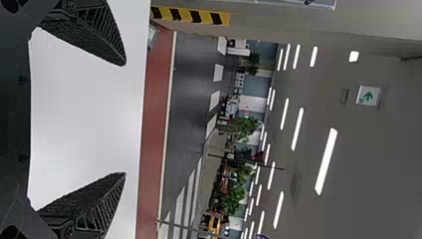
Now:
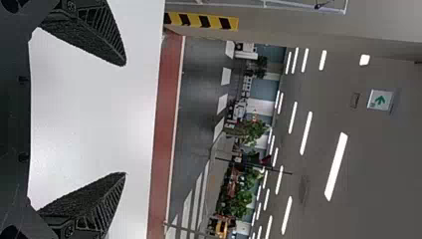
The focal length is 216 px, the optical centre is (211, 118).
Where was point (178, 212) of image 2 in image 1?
[171, 209]
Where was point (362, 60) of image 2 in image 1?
[352, 56]
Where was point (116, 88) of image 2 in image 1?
[100, 78]
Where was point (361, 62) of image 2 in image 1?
[351, 58]
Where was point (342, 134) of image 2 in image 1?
[332, 130]
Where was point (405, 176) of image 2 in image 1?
[391, 170]
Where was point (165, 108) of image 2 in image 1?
[157, 104]
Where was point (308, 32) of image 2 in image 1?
[298, 28]
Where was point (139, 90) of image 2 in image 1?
[125, 81]
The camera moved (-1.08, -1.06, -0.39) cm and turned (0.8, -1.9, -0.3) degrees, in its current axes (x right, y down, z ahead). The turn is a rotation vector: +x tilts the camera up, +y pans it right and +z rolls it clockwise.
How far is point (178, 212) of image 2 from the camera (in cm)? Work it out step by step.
Same point in image 1: (171, 209)
Lens distortion: small
With the camera's turn undone = (171, 209) rotated by (-0.8, 1.9, 0.3) degrees = (178, 212)
Shift in x = 178 - 178 = 0 px, too small to triangulate
Depth: about 413.5 cm
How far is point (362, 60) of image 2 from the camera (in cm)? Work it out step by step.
Same point in image 1: (352, 56)
Lens distortion: small
With the camera's turn undone = (352, 56) rotated by (-0.8, 1.9, 0.3) degrees = (362, 59)
Shift in y = 59 - 60 = -1 px, too small to triangulate
Depth: about 347.6 cm
